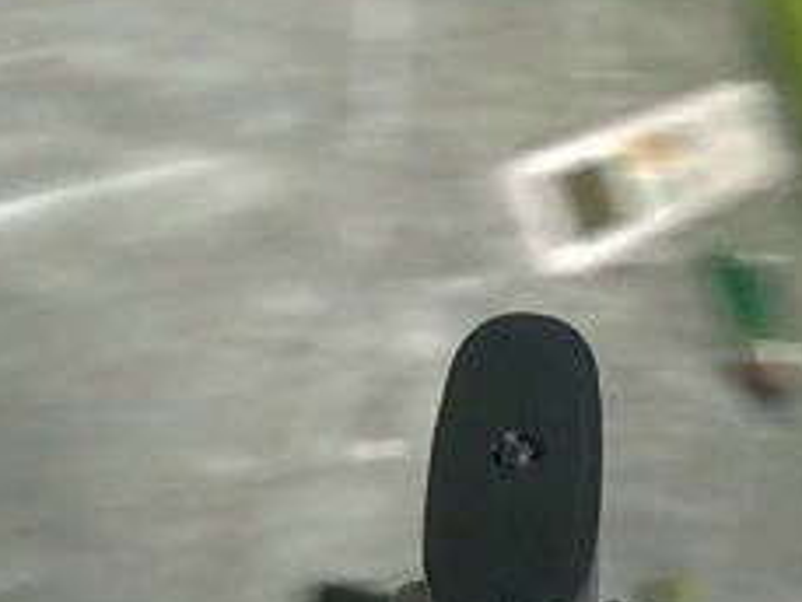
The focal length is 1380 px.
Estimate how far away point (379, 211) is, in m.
0.356
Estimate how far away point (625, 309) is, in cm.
43.8
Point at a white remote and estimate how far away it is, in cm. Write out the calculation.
Location: (642, 176)
Edge pixels: (628, 116), (671, 231)
Size in the image = sqrt((671 - 628)**2 + (231 - 116)**2) = 123 px
Actual size ~ 3.7 cm
Depth = focal length * actual size / size in the image = 1380 * 3.7 / 123 = 41.5 cm
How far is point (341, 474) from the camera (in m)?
0.332
